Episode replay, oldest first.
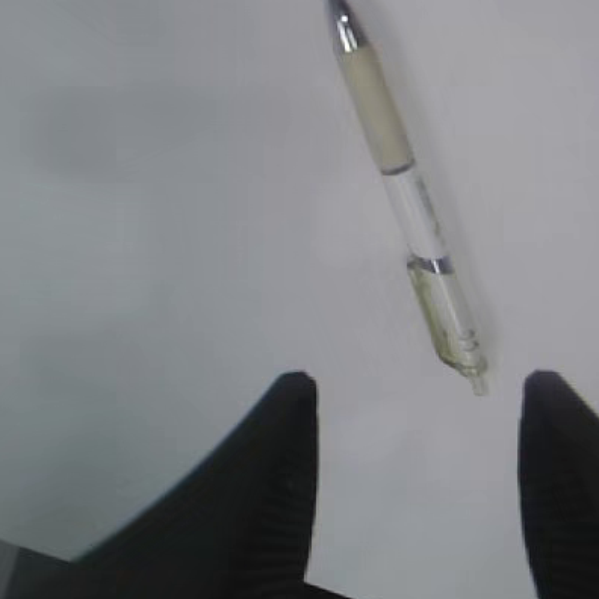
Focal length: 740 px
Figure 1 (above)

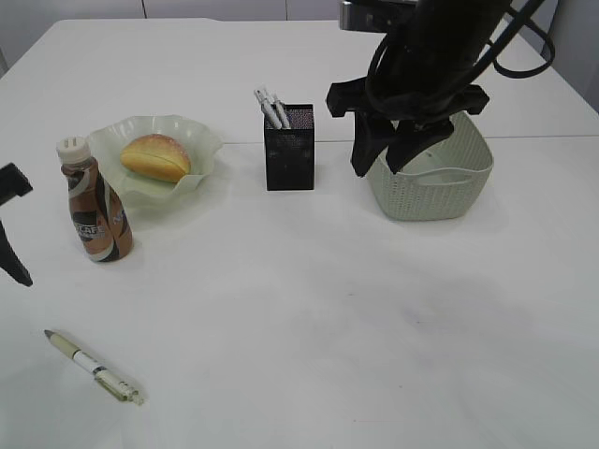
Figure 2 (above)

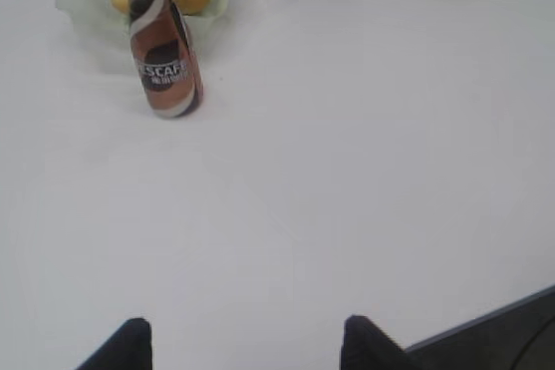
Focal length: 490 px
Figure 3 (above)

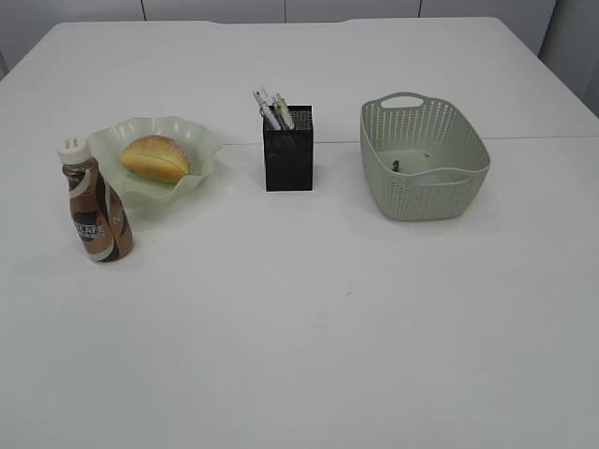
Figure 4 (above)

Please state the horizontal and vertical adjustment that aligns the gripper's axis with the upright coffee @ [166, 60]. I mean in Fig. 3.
6.7 centimeters to the left and 5.1 centimeters up
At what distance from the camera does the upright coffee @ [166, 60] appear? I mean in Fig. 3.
About 44.2 centimeters
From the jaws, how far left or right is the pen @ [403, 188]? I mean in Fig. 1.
0.4 centimeters to the left
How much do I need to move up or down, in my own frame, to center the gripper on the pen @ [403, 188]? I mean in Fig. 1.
0.2 centimeters up
